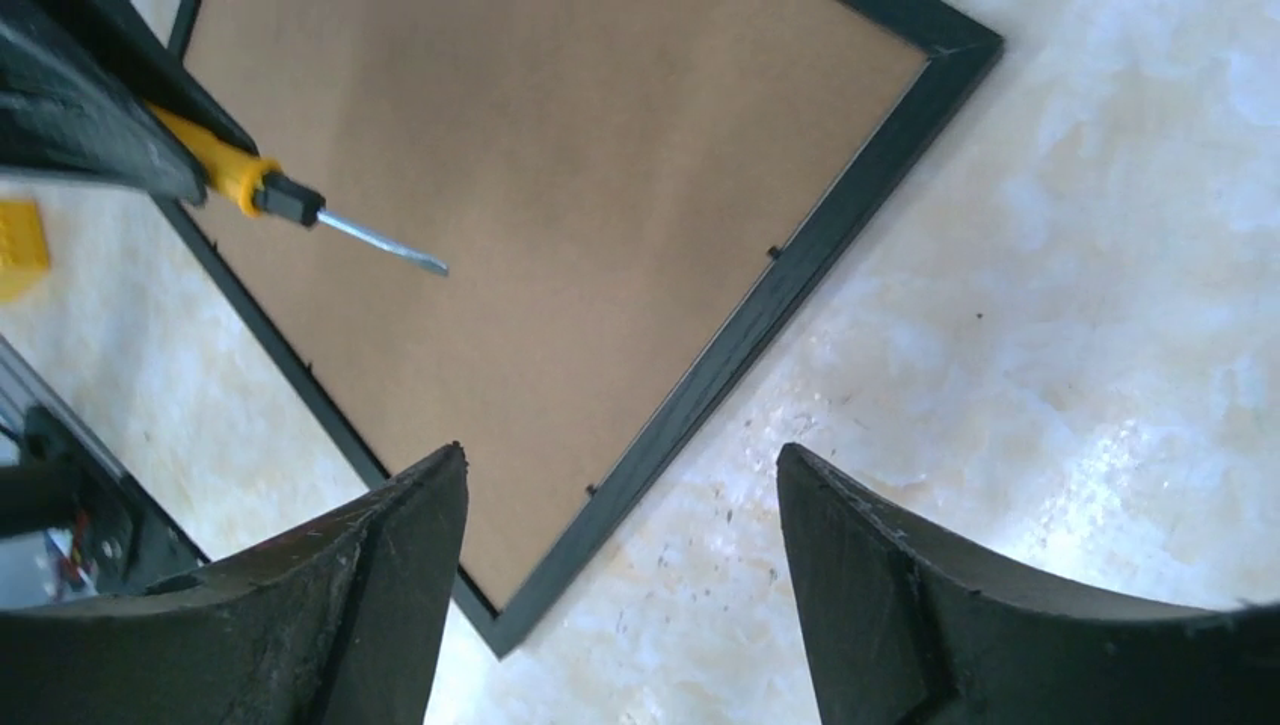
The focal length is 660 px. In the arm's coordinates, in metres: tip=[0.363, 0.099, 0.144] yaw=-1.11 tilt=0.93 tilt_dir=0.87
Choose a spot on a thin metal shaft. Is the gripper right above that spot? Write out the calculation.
Thin metal shaft: at (344, 225)
Where the gripper would land: (777, 408)
Gap right in the image ~ -0.120 m
Gap up in the image ~ 0.065 m
Image right, in the arm's axes = (cos(yaw), sin(yaw)) = (cos(-1.11), sin(-1.11)) = (0.445, -0.896)
Image up, in the arm's axes = (-sin(yaw), cos(yaw)) = (0.896, 0.445)
Move = gap right * image right + gap up * image up = -0.120 * (0.445, -0.896) + 0.065 * (0.896, 0.445) = (0.005, 0.136) m
Target = tip + move = (0.363, 0.099) + (0.005, 0.136) = (0.368, 0.235) m
Distance to move = sqrt(0.005**2 + 0.136**2) = 0.136 m
Lined up (within 0.02 m)? 0.136 >= 0.02, so no
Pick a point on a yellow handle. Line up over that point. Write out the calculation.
Yellow handle: at (237, 169)
Where the gripper would land: (777, 408)
Gap right in the image ~ -0.133 m
Gap up in the image ~ 0.079 m
Image right, in the arm's axes = (cos(yaw), sin(yaw)) = (cos(-1.11), sin(-1.11)) = (0.445, -0.896)
Image up, in the arm's axes = (-sin(yaw), cos(yaw)) = (0.896, 0.445)
Move = gap right * image right + gap up * image up = -0.133 * (0.445, -0.896) + 0.079 * (0.896, 0.445) = (0.012, 0.154) m
Target = tip + move = (0.363, 0.099) + (0.012, 0.154) = (0.375, 0.253) m
Distance to move = sqrt(0.012**2 + 0.154**2) = 0.154 m
Lined up already (within 0.02 m)? 0.154 >= 0.02, so no
